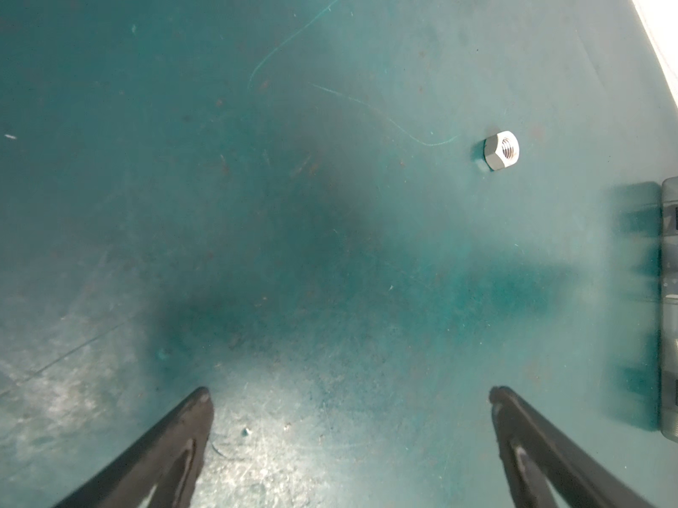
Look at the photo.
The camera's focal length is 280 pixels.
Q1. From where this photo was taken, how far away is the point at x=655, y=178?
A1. 33.1 cm

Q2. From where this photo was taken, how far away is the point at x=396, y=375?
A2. 16.6 cm

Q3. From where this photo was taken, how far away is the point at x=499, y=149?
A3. 19.3 cm

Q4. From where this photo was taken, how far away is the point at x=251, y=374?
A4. 13.4 cm

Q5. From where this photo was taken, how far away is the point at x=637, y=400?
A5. 28.8 cm

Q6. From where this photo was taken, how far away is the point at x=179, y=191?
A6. 12.3 cm

